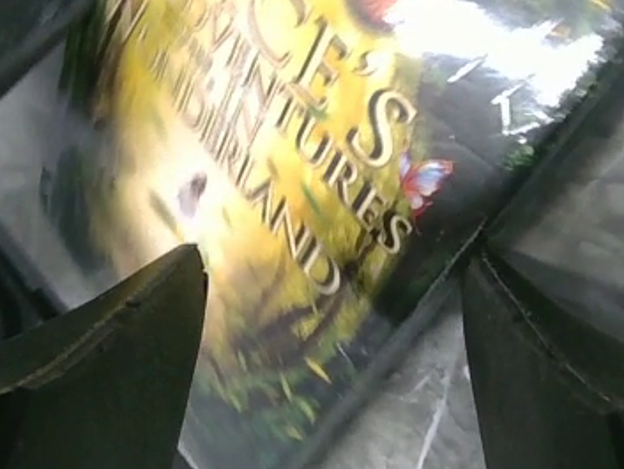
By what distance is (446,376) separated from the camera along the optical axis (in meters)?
0.165

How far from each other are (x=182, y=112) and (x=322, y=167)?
0.053m

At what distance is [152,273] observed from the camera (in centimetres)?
12.5

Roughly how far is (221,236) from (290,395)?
4.8 cm

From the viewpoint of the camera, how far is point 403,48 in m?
0.133

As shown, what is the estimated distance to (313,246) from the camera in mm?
167

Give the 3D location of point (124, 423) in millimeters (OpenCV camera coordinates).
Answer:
(-26, 27, 102)

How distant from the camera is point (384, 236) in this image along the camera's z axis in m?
0.151

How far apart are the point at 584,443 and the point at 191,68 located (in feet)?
0.473

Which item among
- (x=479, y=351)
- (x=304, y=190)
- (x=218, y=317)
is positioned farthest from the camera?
(x=218, y=317)

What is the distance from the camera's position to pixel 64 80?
0.809ft

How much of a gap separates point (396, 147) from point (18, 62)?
0.418 ft

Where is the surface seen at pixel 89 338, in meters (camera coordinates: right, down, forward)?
(-0.029, 0.014, 0.095)

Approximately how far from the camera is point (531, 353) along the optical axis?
0.087m

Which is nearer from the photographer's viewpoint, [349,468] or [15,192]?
[349,468]

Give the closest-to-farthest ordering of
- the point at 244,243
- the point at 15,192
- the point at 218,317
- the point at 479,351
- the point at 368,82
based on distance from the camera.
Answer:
the point at 479,351 < the point at 368,82 < the point at 244,243 < the point at 218,317 < the point at 15,192

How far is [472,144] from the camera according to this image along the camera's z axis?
129 millimetres

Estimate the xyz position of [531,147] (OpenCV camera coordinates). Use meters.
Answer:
(0.039, -0.016, 0.122)

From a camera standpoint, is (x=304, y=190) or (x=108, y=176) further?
(x=108, y=176)

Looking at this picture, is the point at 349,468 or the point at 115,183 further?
the point at 115,183

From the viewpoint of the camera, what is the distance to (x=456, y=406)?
16.5 cm

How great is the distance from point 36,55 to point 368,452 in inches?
5.96

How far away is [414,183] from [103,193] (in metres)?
0.136
